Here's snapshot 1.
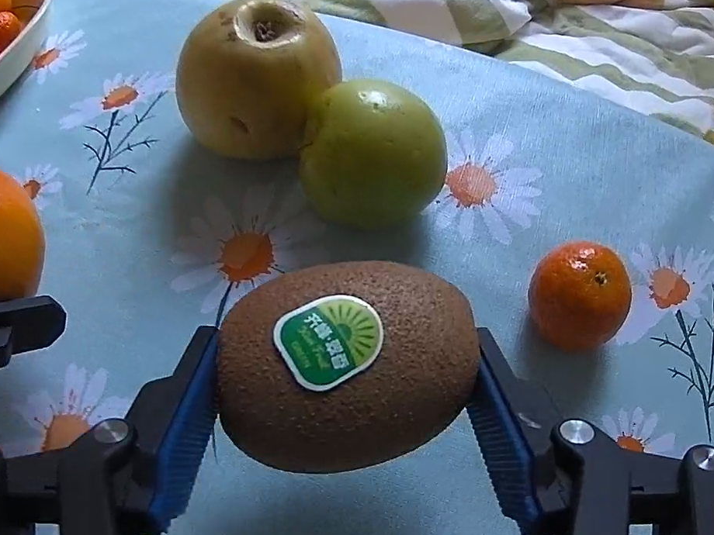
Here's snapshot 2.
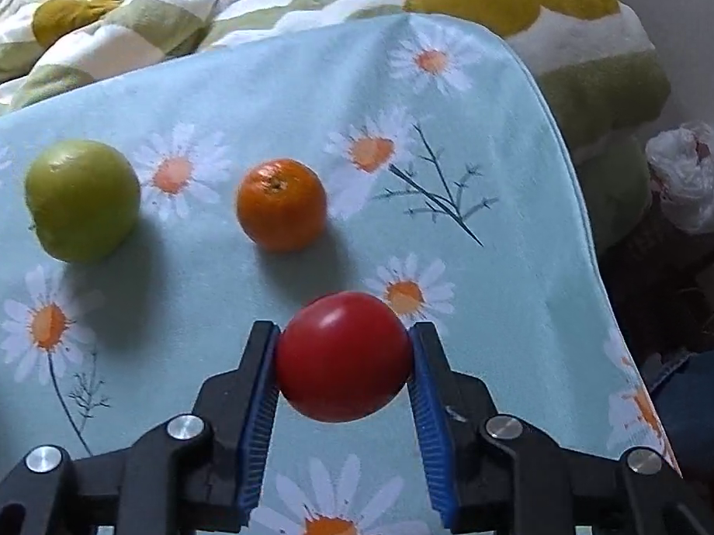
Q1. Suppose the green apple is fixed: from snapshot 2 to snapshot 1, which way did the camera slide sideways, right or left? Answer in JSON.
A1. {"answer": "left"}

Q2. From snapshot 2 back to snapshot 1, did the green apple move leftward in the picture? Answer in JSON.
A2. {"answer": "no"}

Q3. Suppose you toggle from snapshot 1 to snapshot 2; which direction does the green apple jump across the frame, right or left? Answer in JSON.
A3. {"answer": "left"}

